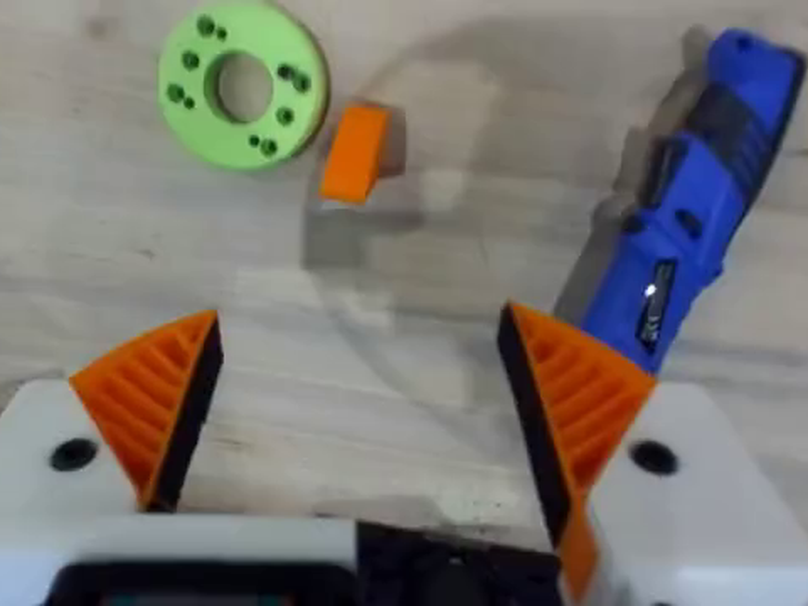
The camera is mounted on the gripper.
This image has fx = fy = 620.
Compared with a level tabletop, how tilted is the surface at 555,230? 0 deg.
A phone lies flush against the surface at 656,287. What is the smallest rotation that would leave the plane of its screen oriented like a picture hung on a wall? 81 deg.
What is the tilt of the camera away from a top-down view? 18 deg.
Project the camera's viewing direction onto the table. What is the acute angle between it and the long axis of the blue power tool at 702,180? 16 deg.
